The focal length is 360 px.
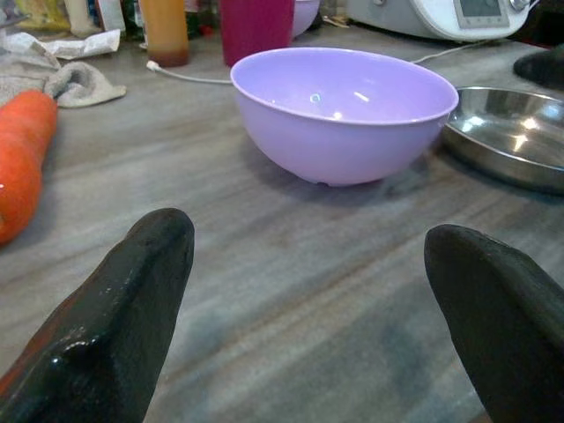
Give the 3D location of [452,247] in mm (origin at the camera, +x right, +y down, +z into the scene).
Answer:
(41, 9, 87)

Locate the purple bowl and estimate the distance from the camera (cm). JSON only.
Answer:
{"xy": [345, 111], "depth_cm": 27.9}

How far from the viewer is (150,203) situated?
0.212 m

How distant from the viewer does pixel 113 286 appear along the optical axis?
0.205 feet

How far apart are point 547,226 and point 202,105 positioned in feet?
0.950

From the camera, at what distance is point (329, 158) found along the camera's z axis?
0.633 ft

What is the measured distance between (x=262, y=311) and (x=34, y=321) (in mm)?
93

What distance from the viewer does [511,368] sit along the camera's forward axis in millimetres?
66

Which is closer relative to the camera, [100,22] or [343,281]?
[343,281]

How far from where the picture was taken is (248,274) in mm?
170

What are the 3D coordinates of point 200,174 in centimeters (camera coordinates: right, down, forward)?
(-5.6, -2.4, 23.9)

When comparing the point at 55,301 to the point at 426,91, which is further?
the point at 426,91

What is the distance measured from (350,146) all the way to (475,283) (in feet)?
0.385

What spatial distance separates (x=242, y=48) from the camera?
16.35 inches

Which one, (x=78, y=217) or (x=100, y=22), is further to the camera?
(x=100, y=22)

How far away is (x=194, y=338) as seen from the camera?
142 millimetres

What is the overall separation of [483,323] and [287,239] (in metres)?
0.125

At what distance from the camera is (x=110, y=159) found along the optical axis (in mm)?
251
